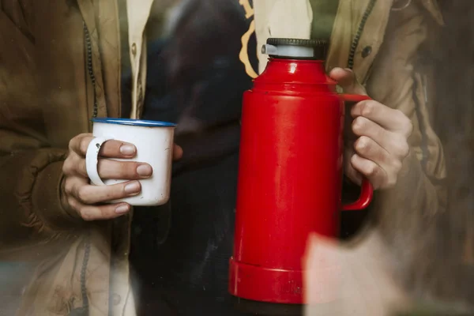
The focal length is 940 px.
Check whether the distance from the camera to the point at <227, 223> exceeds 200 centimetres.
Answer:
No
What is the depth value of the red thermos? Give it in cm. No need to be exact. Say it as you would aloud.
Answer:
Ninety-four centimetres
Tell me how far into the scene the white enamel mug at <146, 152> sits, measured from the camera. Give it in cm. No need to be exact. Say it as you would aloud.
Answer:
One hundred centimetres
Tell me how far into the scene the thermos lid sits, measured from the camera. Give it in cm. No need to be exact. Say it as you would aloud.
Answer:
Ninety-four centimetres
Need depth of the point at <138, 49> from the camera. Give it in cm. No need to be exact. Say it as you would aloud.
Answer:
One hundred nineteen centimetres
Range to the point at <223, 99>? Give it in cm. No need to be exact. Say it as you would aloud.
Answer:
One hundred twenty-two centimetres
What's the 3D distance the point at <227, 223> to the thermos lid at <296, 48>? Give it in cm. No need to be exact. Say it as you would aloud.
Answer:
Thirty-five centimetres
